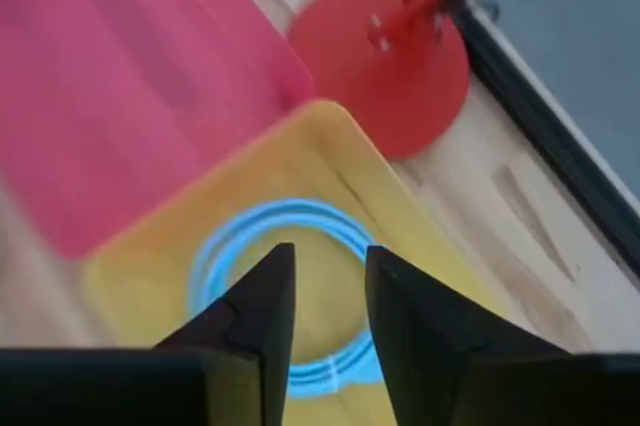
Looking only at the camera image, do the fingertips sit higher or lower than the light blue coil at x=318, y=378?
The fingertips are higher in the camera image.
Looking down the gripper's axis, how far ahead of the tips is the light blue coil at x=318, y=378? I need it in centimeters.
12.6 cm.
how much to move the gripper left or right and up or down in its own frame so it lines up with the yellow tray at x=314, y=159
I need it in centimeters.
The in-plane displacement from the gripper axis to the yellow tray at x=314, y=159 amounts to 0.7 cm right and 4.0 cm down.
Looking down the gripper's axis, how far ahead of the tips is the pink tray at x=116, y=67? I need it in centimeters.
24.7 cm.
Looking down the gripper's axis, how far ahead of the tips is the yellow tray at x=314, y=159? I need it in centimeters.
22.1 cm.
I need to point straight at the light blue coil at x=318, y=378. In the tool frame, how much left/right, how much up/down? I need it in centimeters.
Move the gripper 0.7 cm right and 16.1 cm down.
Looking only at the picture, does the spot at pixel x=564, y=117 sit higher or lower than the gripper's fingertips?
The spot at pixel x=564, y=117 is higher in the picture.
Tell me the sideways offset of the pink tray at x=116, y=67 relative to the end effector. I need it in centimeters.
14.4 cm left, more or less.
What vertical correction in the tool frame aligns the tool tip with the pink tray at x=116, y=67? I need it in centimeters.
The up/down offset of the pink tray at x=116, y=67 from the tool axis, in the tool frame, is 2.6 cm up.
